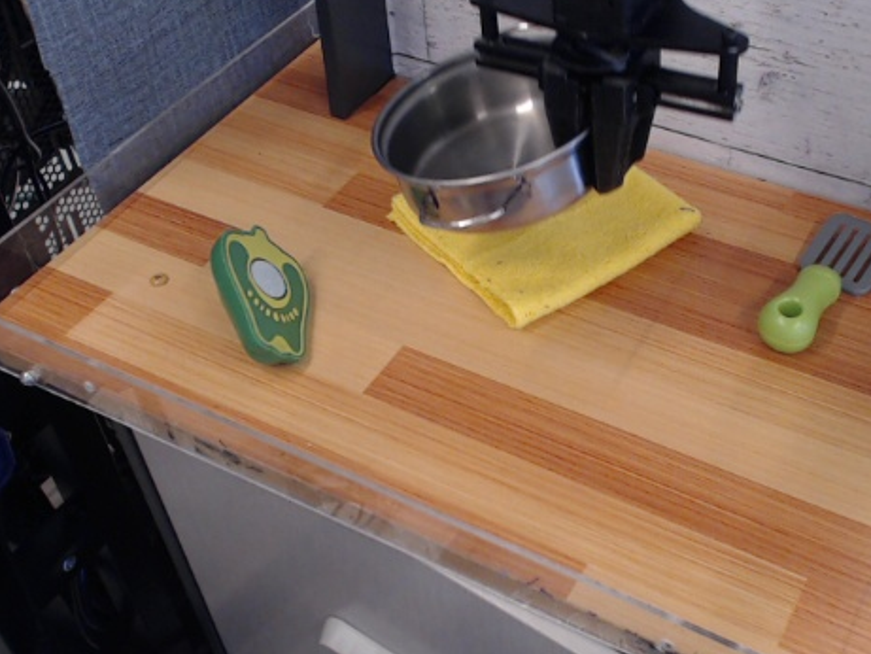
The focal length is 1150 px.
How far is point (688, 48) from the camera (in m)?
0.377
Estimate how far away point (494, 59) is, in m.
0.422
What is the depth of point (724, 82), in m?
0.386
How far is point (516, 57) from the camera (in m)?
0.417
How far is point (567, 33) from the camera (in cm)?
39.0
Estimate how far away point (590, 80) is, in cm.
40.8
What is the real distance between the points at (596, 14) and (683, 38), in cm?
3.0
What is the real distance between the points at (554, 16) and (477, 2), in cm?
3.4
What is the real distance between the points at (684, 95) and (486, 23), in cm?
7.9
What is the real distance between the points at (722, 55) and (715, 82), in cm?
1.9
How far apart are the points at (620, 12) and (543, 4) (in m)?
0.036
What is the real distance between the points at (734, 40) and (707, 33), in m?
0.010
